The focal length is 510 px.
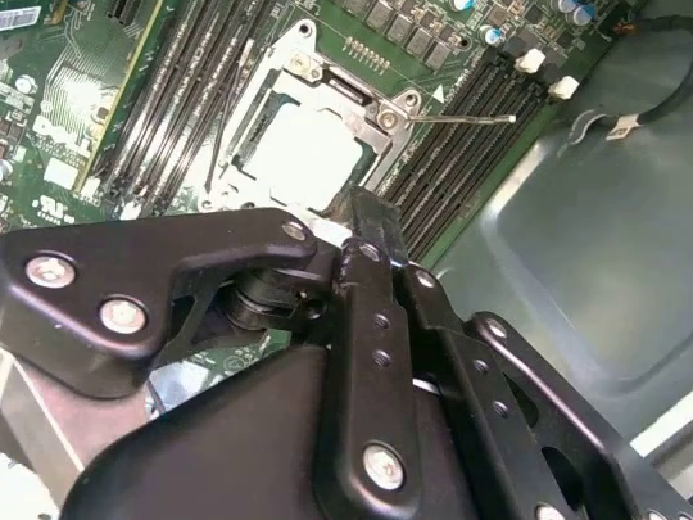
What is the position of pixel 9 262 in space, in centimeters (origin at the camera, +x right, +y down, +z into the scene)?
(-4.5, 0.0, 6.5)

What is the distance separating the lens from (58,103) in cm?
22.2

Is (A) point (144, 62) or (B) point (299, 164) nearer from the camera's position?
(A) point (144, 62)

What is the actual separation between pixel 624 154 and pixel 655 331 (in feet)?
0.258

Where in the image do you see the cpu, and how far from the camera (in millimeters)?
(302, 152), 234 millimeters

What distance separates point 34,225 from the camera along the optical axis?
257mm

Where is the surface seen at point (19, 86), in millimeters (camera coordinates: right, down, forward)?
(-144, -76, 215)

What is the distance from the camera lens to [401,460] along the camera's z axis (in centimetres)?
6.5

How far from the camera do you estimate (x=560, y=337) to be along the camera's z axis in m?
0.185

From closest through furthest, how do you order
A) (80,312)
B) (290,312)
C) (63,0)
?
(80,312)
(290,312)
(63,0)

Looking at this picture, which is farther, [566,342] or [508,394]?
[566,342]

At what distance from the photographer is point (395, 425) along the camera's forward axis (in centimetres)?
7.1

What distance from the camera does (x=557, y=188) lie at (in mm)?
228

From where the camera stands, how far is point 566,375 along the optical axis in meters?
0.173

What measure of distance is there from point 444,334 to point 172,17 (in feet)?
0.572

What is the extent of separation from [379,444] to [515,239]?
0.188m

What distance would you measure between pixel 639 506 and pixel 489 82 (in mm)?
191

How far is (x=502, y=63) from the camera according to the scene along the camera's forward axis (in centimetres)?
21.5
